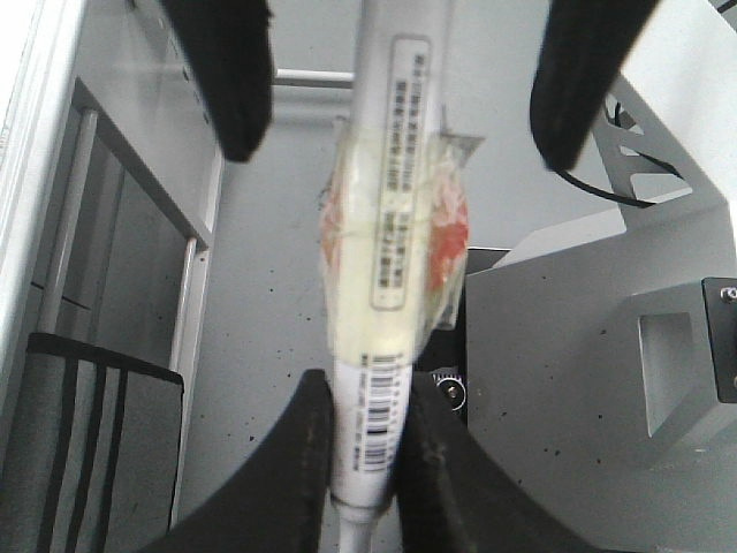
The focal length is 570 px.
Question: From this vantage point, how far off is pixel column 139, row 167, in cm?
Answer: Roughly 45.9 cm.

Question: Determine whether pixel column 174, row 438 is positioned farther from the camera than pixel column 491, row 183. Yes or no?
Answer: no

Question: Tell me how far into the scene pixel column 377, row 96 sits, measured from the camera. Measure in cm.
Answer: The depth is 8.7 cm.

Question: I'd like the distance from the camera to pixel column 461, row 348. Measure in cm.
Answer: Around 90.9 cm.

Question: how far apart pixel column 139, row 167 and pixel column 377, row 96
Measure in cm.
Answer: About 41.8 cm apart.

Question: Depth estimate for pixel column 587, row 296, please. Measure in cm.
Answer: I'd estimate 59.8 cm.

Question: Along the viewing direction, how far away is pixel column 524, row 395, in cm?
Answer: Looks like 69.9 cm.

